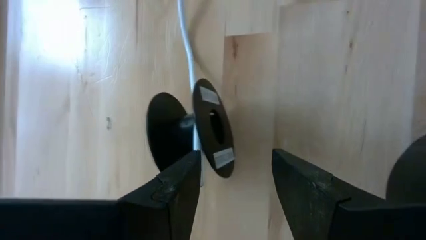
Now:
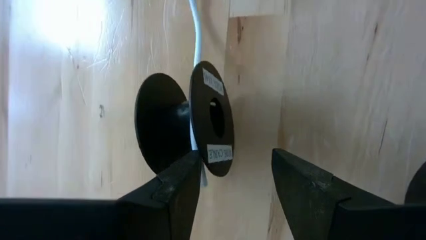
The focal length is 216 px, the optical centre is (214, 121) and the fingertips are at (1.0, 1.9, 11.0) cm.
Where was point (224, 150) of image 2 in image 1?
[227, 154]
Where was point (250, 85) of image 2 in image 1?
[246, 95]
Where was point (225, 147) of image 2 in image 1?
[227, 151]
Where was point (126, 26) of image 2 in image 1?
[131, 45]
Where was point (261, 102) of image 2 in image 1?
[257, 110]
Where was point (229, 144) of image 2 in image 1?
[230, 149]
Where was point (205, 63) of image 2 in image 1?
[202, 80]
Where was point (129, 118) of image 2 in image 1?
[135, 128]
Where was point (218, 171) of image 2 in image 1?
[223, 173]
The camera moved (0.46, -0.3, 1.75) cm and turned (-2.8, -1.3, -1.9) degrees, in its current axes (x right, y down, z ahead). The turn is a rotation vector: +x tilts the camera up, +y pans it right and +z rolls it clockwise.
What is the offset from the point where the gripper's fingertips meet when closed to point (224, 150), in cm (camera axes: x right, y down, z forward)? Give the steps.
Match in image 1: (227, 154)
Lens distortion: small
With the camera's turn undone = (227, 154) rotated by (2.8, 1.3, 1.9) degrees = (231, 144)
Shift in x = 231 - 224 = 7 px, too small to triangulate
Depth by eye ≈ 13.0 cm
Right of the camera = (x - centre x) × depth / focal length = (224 - 214) × 13.0 / 216 = 0.6 cm
Down from the camera = (y - centre y) × depth / focal length = (150 - 121) × 13.0 / 216 = 1.7 cm
From the fingertips = (right, down, depth) - fingertips = (0.6, 1.7, 13.0) - (1.0, 1.9, 11.0) = (-0.4, -0.2, 2.0) cm
Between the fingers? no
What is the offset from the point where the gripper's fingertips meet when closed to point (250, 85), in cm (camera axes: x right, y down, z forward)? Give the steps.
Match in image 1: (246, 95)
Lens distortion: small
With the camera's turn undone = (246, 95) rotated by (2.8, 1.3, 1.9) degrees = (252, 85)
Shift in x = 252 - 250 = 2 px, too small to triangulate
Depth by eye ≈ 15.5 cm
Right of the camera = (x - centre x) × depth / focal length = (250 - 214) × 15.5 / 216 = 2.6 cm
Down from the camera = (y - centre y) × depth / focal length = (85 - 121) × 15.5 / 216 = -2.6 cm
From the fingertips = (right, down, depth) - fingertips = (2.6, -2.6, 15.5) - (1.0, 1.9, 11.0) = (1.6, -4.5, 4.5) cm
Between the fingers? no
